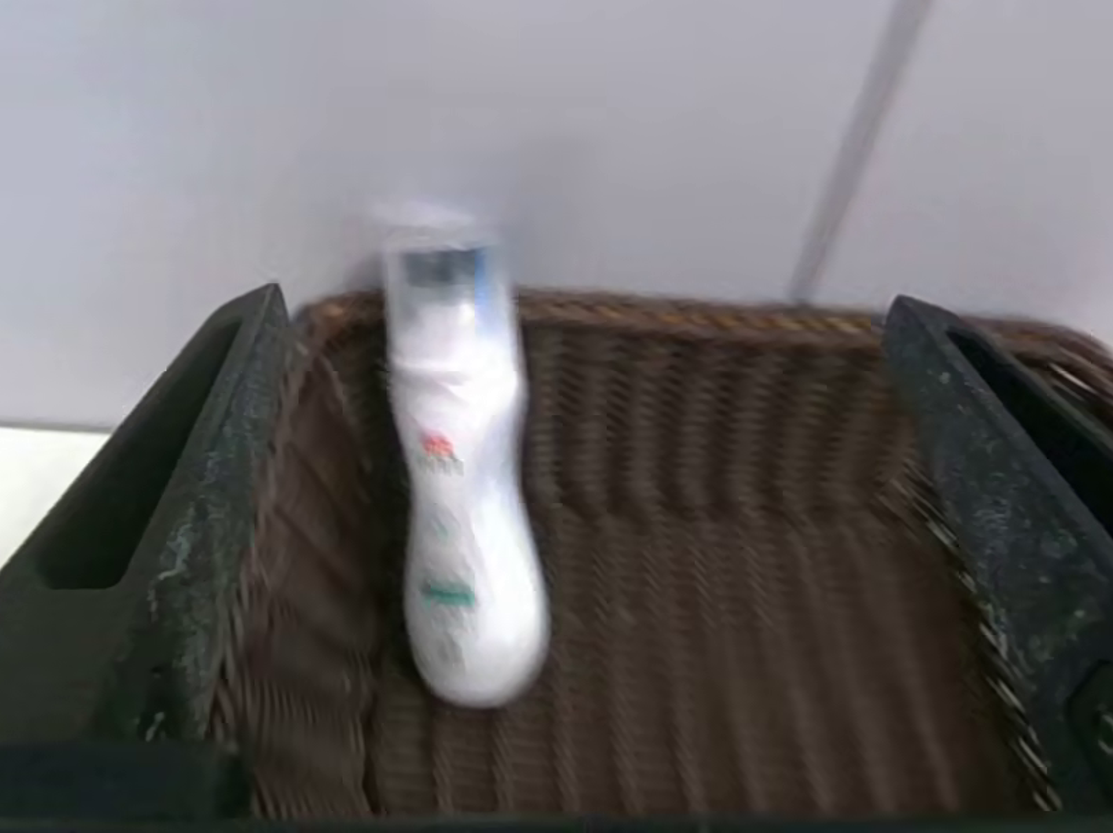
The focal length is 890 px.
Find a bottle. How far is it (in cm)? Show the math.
Location: (460, 463)
Opposite edges: (439, 206), (485, 708)
Size in the image = sqrt((485 - 439)^2 + (708 - 206)^2) = 504 px
Physical size ≈ 17.3 cm
Distance = focal length * physical size / size in the image = 890 * 17.3 / 504 = 30.5 cm
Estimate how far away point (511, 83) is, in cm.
26.5
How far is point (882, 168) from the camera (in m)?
0.283
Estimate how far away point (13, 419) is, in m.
0.411
